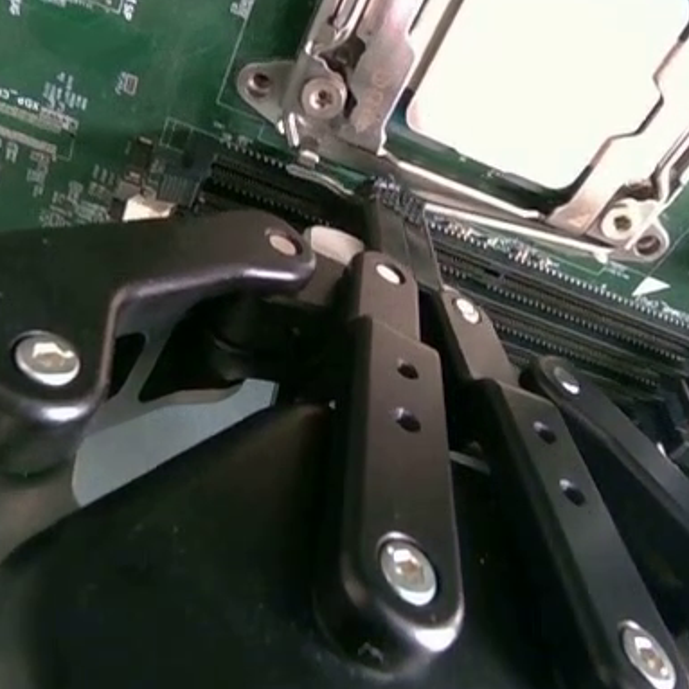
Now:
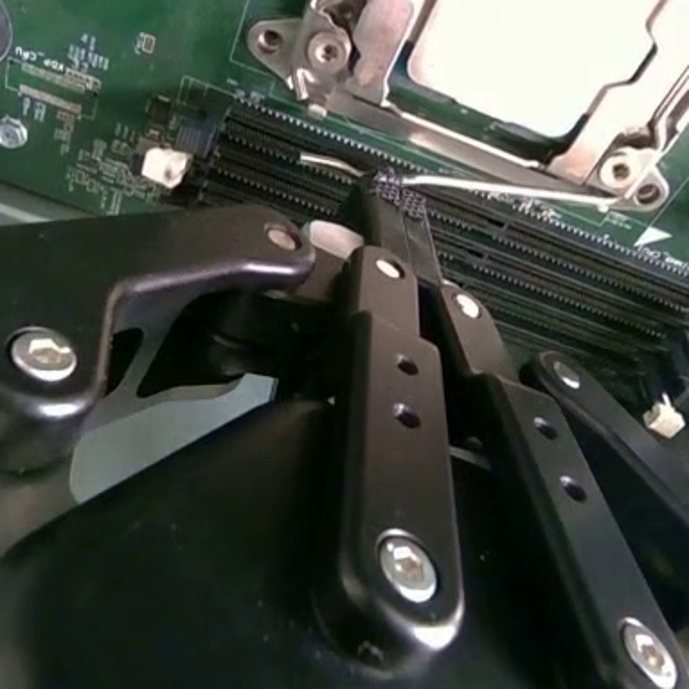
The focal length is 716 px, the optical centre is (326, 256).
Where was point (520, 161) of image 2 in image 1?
[519, 211]
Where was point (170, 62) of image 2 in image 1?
[153, 103]
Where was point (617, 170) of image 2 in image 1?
[619, 221]
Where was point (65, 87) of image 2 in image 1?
[40, 127]
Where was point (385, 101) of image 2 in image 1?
[382, 149]
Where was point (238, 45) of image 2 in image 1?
[226, 88]
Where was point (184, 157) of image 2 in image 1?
[168, 206]
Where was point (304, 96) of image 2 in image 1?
[296, 141]
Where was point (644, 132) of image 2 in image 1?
[647, 183]
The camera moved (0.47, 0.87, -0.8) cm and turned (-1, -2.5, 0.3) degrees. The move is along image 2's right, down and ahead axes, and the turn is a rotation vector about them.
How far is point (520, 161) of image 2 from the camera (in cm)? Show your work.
Match in image 1: (519, 211)
Lens distortion: small
With the camera's turn undone = (519, 211) rotated by (1, 2.5, -0.3) degrees = (553, 197)
Shift in y = 197 − 161 = 36 px
Pixels from centre = 197 − 256 = -59 px
Depth = (focal length × move down − pixels from centre × move ahead) ÷ shift = (716 × 0.87 − (-59) × (-0.8)) ÷ 36 = (622.92 − 47.2) ÷ 36 = 575.72 ÷ 36 = 16.0 cm
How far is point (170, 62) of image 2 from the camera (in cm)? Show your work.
Match in image 1: (153, 103)
Lens distortion: small
With the camera's turn undone = (153, 103) rotated by (1, 2.5, -0.3) degrees = (184, 92)
Shift in y = 92 − 62 = 30 px
Pixels from centre = 92 − 256 = -164 px
Depth = (focal length × move down − pixels from centre × move ahead) ÷ shift = (716 × 0.87 − (-164) × (-0.8)) ÷ 30 = (622.92 − 131.2) ÷ 30 = 491.72 ÷ 30 = 16.4 cm
